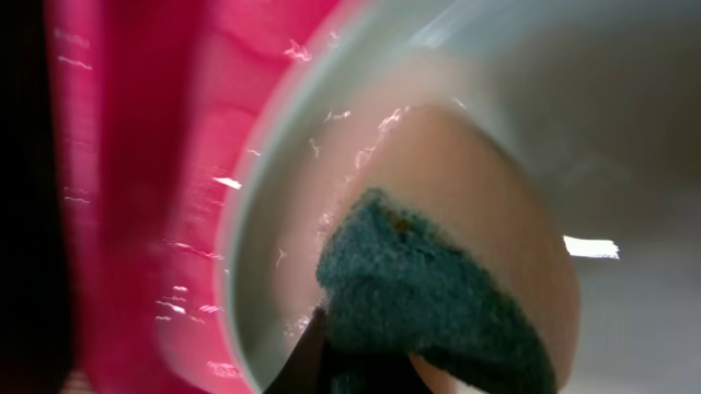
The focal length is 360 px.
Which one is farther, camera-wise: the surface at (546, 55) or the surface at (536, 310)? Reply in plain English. The surface at (536, 310) is the more distant one.
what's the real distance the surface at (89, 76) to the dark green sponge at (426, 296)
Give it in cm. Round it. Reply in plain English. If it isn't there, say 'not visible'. Close to 9 centimetres.
